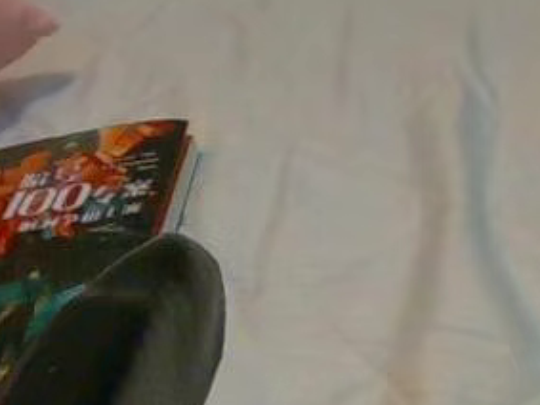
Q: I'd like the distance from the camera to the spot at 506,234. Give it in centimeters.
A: Roughly 36.4 centimeters
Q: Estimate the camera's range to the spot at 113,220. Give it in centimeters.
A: Roughly 40.0 centimeters
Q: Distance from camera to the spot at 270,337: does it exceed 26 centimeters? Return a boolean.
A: True
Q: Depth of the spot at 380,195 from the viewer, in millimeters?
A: Roughly 407 millimeters
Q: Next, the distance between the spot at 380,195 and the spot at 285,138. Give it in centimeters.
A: Roughly 9.1 centimeters
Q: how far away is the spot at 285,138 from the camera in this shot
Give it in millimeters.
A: Roughly 476 millimeters
